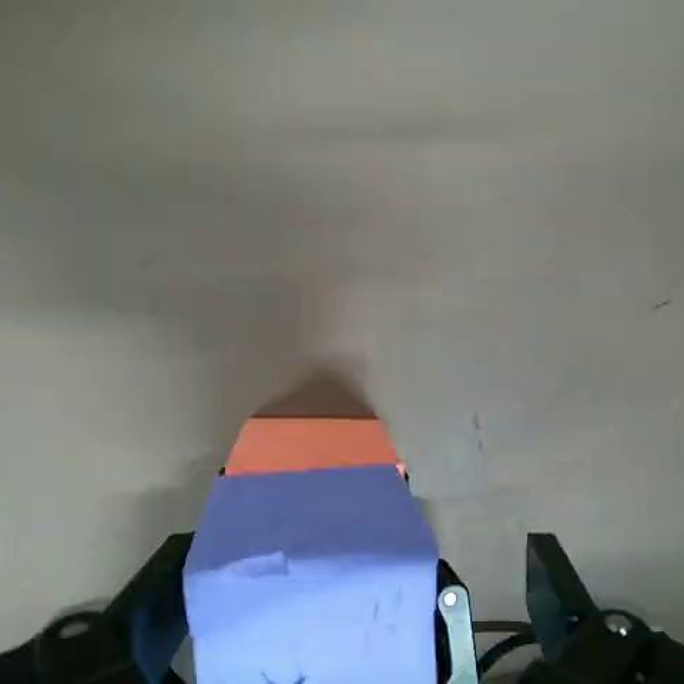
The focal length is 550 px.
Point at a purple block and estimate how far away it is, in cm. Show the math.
Position in the image: (312, 566)
Edges: (184, 574), (435, 574)
Size in the image = 435 - 184 = 251 px
Real size ≈ 5.2 cm
Distance = focal length · real size / size in the image = 550 · 5.2 / 251 = 11.4 cm
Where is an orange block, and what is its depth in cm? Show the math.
Position in the image: (274, 445)
Edges: (235, 446), (392, 446)
Size in the image = 392 - 235 = 157 px
Real size ≈ 5.6 cm
Distance = focal length · real size / size in the image = 550 · 5.6 / 157 = 19.6 cm
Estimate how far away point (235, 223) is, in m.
0.230
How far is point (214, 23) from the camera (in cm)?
21.9
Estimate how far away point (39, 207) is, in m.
0.218
